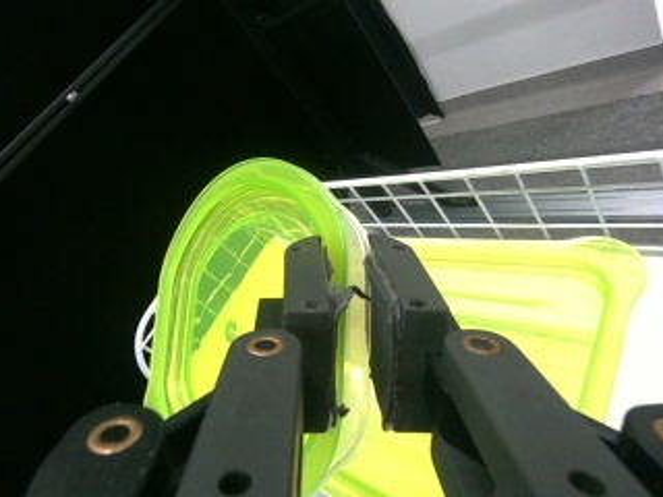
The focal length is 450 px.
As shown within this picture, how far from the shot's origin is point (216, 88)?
4.131 feet

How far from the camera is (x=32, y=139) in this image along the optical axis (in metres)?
0.95

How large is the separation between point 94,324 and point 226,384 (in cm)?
116.7

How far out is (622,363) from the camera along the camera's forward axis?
0.17 metres

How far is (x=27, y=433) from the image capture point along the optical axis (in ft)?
3.22

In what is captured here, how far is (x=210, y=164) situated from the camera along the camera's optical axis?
126.3cm

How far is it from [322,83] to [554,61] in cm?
81.1

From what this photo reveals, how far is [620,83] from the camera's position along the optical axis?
1491 millimetres

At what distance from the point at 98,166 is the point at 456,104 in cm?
142.3

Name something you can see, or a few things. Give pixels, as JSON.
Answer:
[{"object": "round neon-green plastic plate", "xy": [228, 301]}]

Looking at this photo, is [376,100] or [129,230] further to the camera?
[376,100]

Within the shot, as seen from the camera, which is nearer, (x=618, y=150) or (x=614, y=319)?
(x=614, y=319)

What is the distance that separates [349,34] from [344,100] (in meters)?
0.22

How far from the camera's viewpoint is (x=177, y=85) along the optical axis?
1178mm

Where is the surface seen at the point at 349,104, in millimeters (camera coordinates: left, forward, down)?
(-61, 1630, -520)

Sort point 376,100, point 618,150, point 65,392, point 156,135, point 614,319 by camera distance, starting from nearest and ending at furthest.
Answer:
1. point 614,319
2. point 65,392
3. point 156,135
4. point 618,150
5. point 376,100

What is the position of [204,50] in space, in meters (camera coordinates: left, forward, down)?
(0.353, 1.223, -0.548)

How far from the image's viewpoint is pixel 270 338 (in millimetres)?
75
